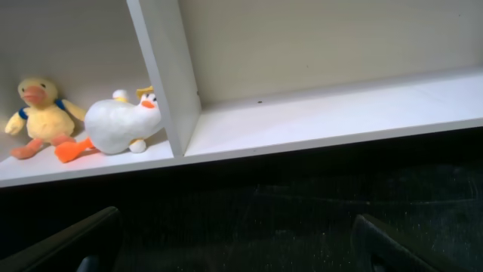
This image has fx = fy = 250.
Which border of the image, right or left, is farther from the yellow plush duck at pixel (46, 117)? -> right
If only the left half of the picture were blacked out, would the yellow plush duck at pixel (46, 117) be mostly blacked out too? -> yes
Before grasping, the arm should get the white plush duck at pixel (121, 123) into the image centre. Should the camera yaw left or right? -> left
